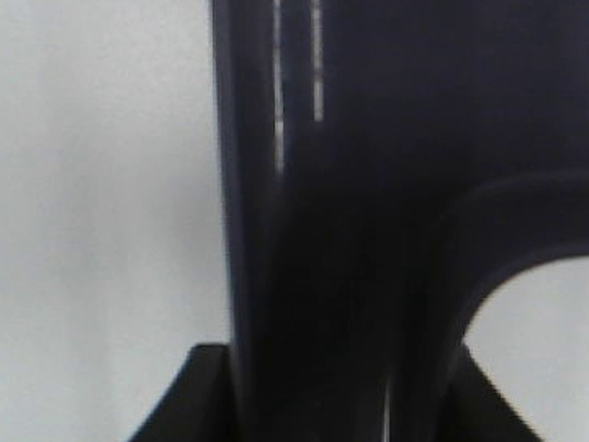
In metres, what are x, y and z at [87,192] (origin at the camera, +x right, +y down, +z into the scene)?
(-0.042, -0.006, 0.166)

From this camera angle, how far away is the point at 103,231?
0.554 feet

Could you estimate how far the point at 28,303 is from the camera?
0.173 metres

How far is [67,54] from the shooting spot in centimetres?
15.7

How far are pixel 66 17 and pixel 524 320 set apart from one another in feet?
0.374

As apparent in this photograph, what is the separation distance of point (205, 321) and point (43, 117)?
0.177ft

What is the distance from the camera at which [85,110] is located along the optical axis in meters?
0.161

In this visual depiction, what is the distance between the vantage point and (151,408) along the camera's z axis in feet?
0.596

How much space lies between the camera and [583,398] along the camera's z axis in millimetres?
183

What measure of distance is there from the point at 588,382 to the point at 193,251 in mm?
93

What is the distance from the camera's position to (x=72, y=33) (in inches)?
6.15

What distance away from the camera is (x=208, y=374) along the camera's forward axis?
107 mm

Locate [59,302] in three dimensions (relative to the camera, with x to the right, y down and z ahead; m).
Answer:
(-0.049, 0.017, 0.173)

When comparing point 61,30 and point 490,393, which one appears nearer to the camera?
point 490,393

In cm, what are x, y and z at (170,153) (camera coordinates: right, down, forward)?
(-2.5, -1.4, 16.4)

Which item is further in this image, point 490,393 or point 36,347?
point 36,347

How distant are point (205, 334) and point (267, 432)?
0.182 feet

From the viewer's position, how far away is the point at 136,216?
6.61 inches

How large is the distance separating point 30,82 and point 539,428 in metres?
0.133

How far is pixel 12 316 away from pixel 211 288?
0.042 metres

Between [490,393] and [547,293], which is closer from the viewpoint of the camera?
[490,393]
